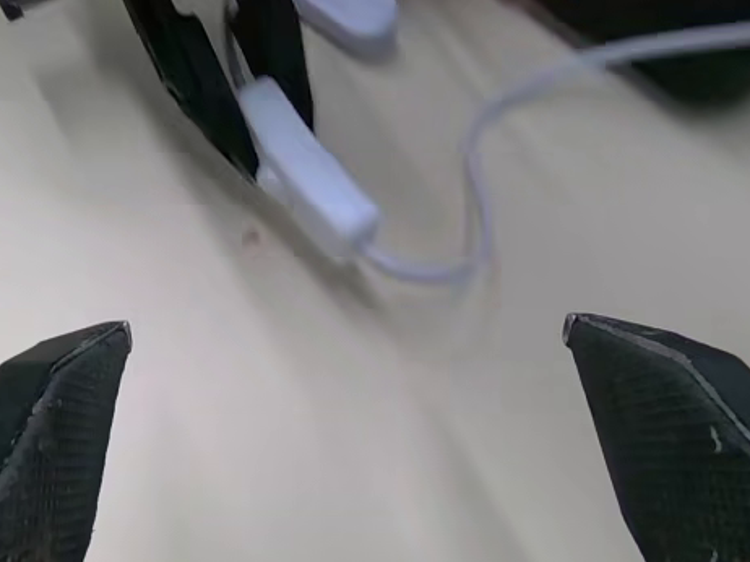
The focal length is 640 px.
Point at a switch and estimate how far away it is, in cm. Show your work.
Position in the image: (310, 185)
Edge pixels: (237, 97), (361, 249)
Span in the image = √((361 - 237)² + (249 - 97)²) = 196 px
Actual span ≈ 6.2 cm
Distance = focal length × actual span / span in the image = 640 × 6.2 / 196 = 20.2 cm
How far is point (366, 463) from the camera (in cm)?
19.9
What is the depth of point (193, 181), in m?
0.237
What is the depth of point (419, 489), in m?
0.197
